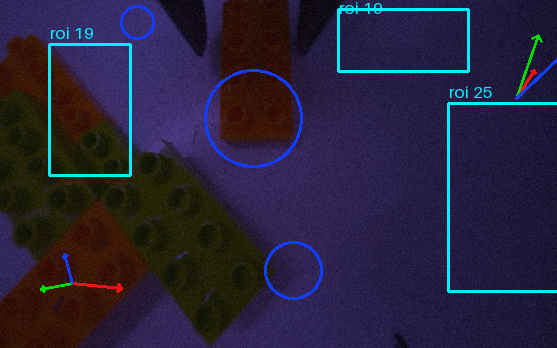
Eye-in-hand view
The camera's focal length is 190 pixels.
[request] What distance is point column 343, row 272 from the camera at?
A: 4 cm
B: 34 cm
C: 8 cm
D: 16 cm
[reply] C: 8 cm
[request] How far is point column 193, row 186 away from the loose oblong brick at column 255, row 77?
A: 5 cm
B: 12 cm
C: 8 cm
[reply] A: 5 cm
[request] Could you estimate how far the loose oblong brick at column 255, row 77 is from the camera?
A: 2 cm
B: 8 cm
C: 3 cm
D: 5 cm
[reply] B: 8 cm
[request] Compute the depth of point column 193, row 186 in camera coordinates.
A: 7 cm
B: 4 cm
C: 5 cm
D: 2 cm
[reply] A: 7 cm
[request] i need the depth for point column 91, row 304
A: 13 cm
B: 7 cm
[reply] B: 7 cm
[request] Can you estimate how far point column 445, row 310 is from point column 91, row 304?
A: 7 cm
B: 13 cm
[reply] B: 13 cm
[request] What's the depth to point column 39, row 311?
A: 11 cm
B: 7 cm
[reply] B: 7 cm
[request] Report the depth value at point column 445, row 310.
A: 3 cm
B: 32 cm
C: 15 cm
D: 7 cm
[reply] D: 7 cm
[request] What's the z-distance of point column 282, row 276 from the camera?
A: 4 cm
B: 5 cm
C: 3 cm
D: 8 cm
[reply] D: 8 cm
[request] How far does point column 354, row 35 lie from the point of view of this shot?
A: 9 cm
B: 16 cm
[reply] A: 9 cm
